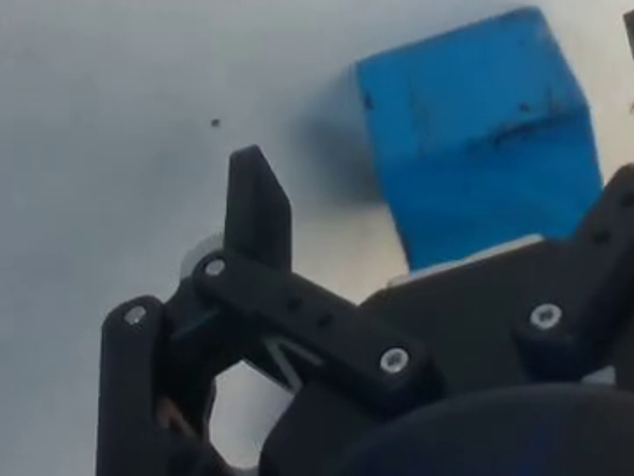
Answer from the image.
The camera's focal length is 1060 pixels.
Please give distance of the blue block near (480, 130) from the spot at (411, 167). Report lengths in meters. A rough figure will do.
about 0.02 meters
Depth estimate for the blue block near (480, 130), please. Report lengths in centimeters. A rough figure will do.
about 24 centimeters
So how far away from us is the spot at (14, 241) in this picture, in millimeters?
about 309 millimeters
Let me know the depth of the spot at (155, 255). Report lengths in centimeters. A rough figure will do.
about 32 centimeters
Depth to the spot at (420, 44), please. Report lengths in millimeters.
about 278 millimeters
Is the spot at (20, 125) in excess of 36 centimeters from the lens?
nope
